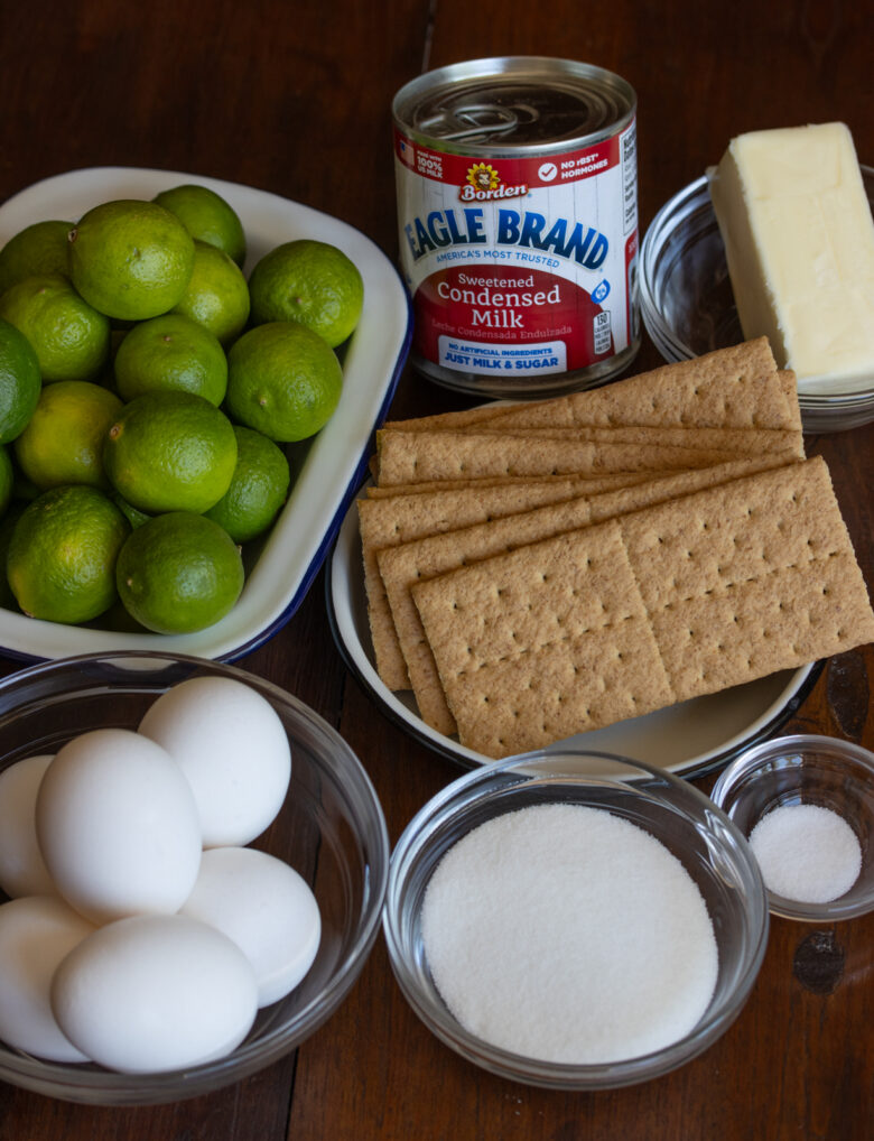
Input: Between the condensed milk can lid and the graham cracker at pixel (504, 539), who has larger size in reality?
(1) the condensed milk can lid
(2) the graham cracker
Output: (2)
Input: the can of sweetened condensed milk, width
(1) 3.9 centimetres
(2) 7.5 centimetres
Output: (2)
Input: What's the grasp width for the graham cracker at pixel (504, 539)?
(1) 9.9 centimetres
(2) 6.1 centimetres
Output: (2)
Input: What would you say the width of the bowl of sugar at pixel (574, 917) is?
(1) 9.6 centimetres
(2) 15.5 centimetres
Output: (1)
Input: Can the hand, opened 5.5 centimetres, get around the glass bowl at pixel (630, 805)?
(1) No
(2) Yes
Output: (1)
Input: When you look at this photo, can you tell me which of the two, the can of sweetened condensed milk or the bowl of sugar at pixel (574, 917), is positioned farther away from the camera that took it?
(1) the can of sweetened condensed milk
(2) the bowl of sugar
Output: (1)
